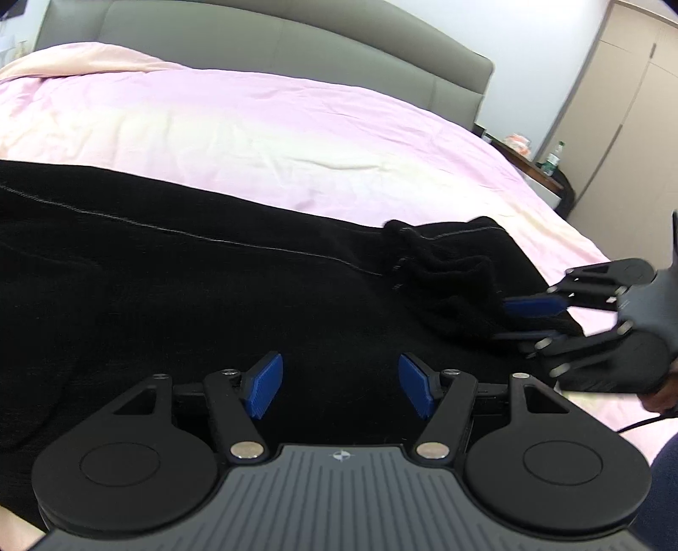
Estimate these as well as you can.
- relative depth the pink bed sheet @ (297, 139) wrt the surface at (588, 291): 35.7 cm
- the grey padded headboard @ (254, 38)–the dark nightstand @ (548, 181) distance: 151.3 cm
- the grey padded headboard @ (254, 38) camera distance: 77.6 cm
